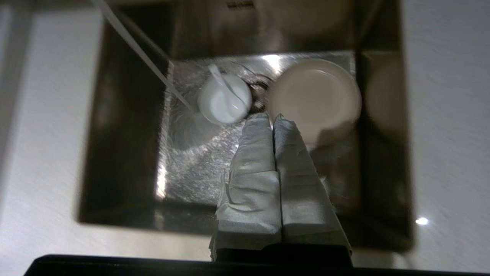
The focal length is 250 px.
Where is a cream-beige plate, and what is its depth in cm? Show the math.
Position in the image: (314, 95)
Endpoints: (282, 74), (353, 127)
Size in the image = √((353 - 282)² + (127 - 74)²) = 89 px
Actual size ≈ 19.9 cm
Distance from the camera = focal length · actual size / size in the image = 250 · 19.9 / 89 = 55.9 cm
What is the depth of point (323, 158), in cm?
54.6
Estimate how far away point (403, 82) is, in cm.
33.6
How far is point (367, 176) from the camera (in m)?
0.487
